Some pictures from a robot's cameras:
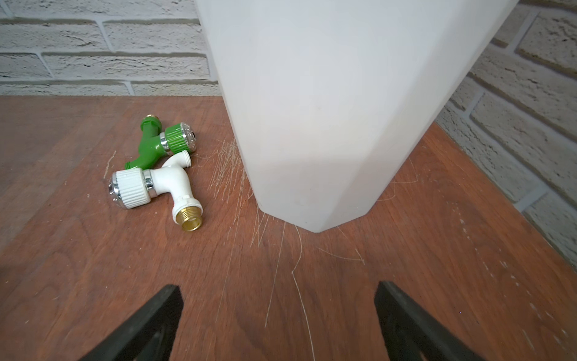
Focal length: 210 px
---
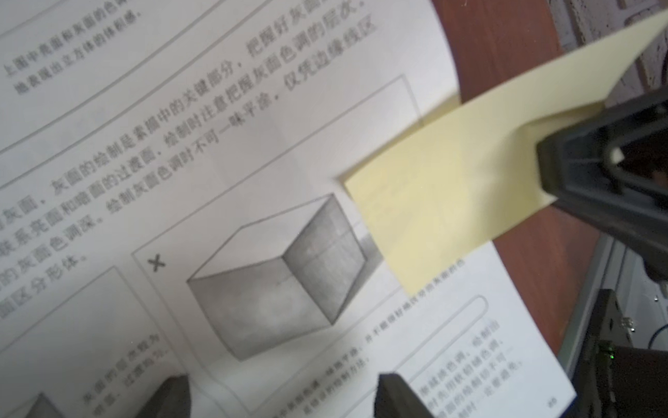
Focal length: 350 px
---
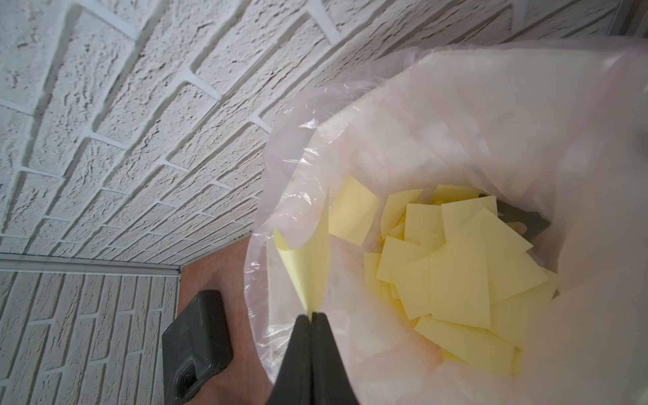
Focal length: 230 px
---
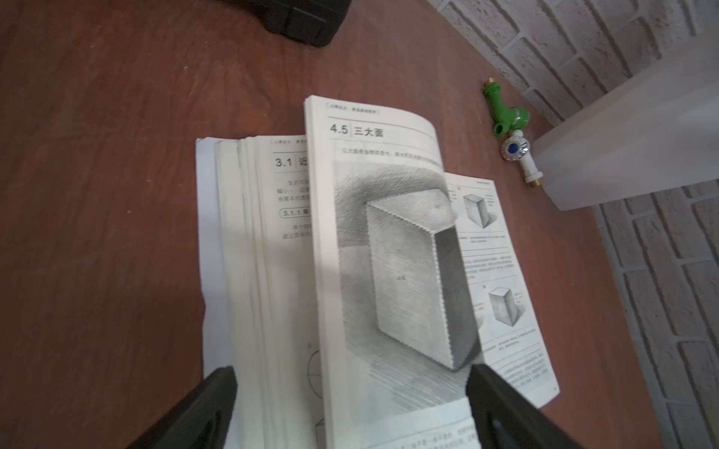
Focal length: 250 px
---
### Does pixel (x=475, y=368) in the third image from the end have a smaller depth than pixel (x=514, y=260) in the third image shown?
Yes.

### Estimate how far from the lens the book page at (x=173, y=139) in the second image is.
Around 91 millimetres.

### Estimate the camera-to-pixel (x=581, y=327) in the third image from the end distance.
Around 341 millimetres.

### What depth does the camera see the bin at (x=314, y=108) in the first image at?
Around 111 millimetres.

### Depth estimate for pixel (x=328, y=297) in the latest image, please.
Around 125 millimetres.

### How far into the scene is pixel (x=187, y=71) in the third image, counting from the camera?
Around 245 millimetres.

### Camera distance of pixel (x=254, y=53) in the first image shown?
Around 101 millimetres.

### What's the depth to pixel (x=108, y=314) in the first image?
Around 160 millimetres.

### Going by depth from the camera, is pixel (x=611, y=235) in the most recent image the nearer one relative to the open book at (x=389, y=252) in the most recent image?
No.

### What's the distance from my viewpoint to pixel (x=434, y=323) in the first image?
Around 74 millimetres.

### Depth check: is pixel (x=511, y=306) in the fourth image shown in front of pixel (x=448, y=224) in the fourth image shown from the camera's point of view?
No.

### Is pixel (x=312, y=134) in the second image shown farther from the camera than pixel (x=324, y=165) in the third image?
No.

